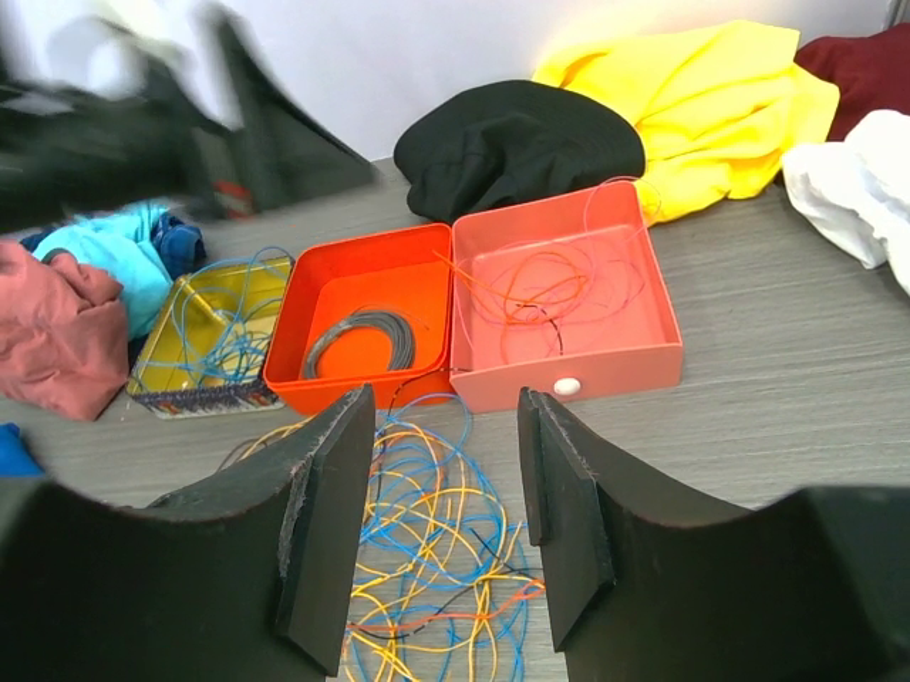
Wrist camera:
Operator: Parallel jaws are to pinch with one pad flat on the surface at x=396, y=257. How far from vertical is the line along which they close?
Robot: 89°
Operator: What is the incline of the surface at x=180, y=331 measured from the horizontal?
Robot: 76°
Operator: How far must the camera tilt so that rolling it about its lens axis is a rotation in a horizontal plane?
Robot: 39°
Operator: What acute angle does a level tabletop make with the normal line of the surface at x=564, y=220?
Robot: 0°
